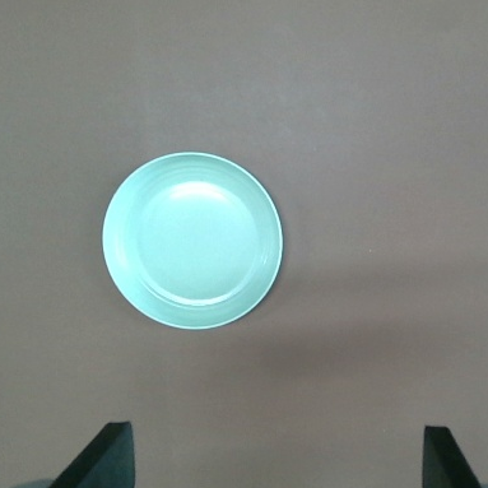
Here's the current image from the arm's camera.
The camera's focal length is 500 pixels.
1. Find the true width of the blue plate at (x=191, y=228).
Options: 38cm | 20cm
20cm
